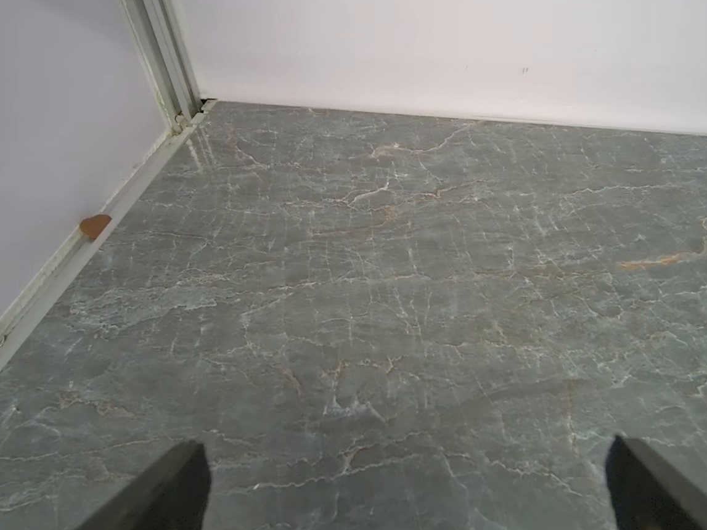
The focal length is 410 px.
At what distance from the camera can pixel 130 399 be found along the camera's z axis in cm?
26.4

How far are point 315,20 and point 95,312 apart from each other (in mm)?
352

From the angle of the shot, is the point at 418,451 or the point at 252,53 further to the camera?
the point at 252,53

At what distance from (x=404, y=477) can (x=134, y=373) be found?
0.172 m

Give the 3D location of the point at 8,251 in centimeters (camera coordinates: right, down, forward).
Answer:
(-26.2, -1.2, 35.2)

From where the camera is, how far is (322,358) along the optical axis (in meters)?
0.270

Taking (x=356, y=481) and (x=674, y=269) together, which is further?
(x=674, y=269)

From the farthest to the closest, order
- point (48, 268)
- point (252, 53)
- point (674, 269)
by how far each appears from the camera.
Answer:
point (252, 53), point (48, 268), point (674, 269)

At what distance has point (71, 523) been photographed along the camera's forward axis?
22.7 centimetres

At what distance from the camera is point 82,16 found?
400 millimetres

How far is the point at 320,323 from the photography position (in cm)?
28.6

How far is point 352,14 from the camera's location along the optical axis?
44.8 centimetres

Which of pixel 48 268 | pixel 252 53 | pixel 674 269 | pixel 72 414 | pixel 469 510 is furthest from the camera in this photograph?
pixel 252 53

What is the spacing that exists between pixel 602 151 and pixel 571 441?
29.0cm

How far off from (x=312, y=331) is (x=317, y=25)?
0.348 meters

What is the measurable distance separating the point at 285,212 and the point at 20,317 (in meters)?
0.210

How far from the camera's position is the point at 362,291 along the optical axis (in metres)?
0.300

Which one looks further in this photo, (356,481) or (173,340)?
(173,340)

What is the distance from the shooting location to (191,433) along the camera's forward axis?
0.816 ft

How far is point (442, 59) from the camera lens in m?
0.460

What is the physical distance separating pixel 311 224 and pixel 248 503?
0.620ft

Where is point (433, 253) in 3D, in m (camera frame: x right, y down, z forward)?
(0.063, -0.009, 0.318)

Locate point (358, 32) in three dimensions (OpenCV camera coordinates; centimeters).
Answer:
(0.7, -25.0, 46.0)
